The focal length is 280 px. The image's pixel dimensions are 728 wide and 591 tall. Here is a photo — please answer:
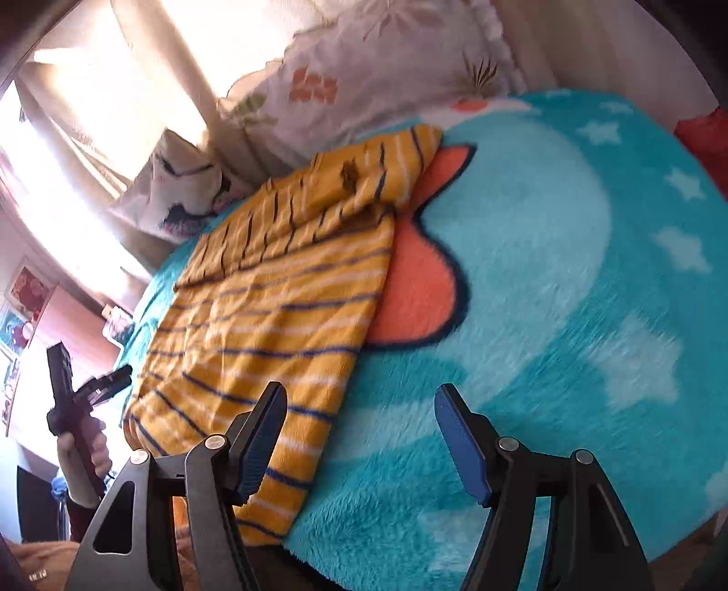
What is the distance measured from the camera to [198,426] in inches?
7.62

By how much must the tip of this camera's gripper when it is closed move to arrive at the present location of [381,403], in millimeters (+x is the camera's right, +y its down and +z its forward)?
(11, 16, 27)

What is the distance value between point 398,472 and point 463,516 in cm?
4.2

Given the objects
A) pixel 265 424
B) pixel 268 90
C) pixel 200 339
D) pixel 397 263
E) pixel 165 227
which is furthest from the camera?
pixel 165 227

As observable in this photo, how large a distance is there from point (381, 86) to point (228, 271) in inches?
13.58

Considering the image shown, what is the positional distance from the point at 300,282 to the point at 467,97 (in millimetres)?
371

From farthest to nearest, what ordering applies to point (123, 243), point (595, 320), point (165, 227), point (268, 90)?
point (123, 243), point (165, 227), point (268, 90), point (595, 320)

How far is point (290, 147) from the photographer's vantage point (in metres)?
0.45

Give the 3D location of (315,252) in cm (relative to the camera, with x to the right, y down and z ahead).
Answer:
(-4.4, -5.9, 26.9)

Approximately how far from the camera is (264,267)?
30.2 centimetres

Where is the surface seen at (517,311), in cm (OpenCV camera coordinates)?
(8.9, -0.1, 14.1)

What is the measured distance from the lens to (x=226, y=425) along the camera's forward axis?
19.3 centimetres

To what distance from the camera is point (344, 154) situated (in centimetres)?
36.7

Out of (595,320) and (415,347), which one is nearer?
(595,320)

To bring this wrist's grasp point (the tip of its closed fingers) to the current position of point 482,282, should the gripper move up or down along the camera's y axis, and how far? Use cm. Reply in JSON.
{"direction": "up", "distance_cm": 5.5}

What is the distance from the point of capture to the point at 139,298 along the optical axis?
1.11 m

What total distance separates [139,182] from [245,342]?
55.7 centimetres

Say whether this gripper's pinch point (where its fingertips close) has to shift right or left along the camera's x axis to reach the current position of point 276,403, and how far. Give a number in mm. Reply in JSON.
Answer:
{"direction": "left", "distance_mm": 34}

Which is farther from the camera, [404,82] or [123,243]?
[123,243]

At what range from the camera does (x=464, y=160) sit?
23.7 cm

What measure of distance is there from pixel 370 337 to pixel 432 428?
0.07 meters

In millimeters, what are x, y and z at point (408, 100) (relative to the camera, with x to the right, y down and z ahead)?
(72, -313, 323)

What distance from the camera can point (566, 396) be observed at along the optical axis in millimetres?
104

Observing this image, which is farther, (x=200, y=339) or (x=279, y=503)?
(x=200, y=339)

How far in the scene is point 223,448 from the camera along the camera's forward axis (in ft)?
0.22

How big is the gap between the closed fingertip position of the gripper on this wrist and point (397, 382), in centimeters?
3.6

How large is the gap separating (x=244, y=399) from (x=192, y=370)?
0.08m
